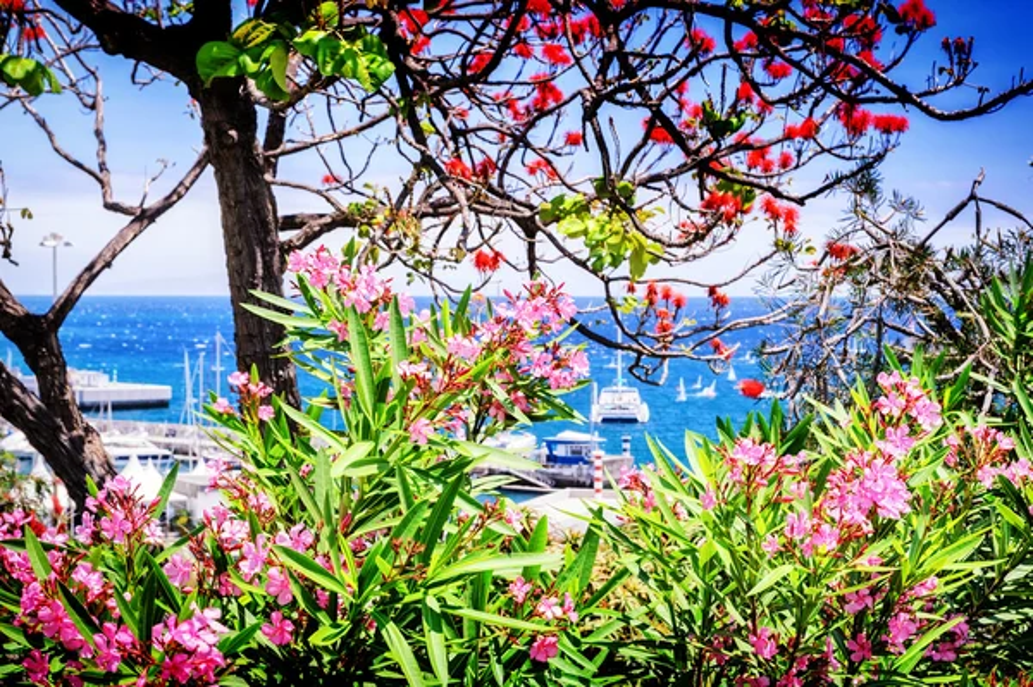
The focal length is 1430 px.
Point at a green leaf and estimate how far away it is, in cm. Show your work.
Position in the image: (498, 565)
Opposite edges: (429, 575), (562, 557)
Size in pixels = √((562 − 429)² + (575 − 557)²) = 134 px
True size ≈ 15.0 cm
Depth = focal length × true size ÷ size in pixels = 1430 × 15.0 ÷ 134 = 160.1 cm
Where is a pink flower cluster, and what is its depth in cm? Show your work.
Position in the image: (544, 613)
Opposite edges: (522, 577), (556, 655)
Size in pixels = √((556 − 522)² + (655 − 577)²) = 85 px
True size ≈ 10.0 cm
Depth = focal length × true size ÷ size in pixels = 1430 × 10.0 ÷ 85 = 168.2 cm
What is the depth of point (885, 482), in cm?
166.8
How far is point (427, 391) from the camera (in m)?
1.70
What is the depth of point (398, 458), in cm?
166.2
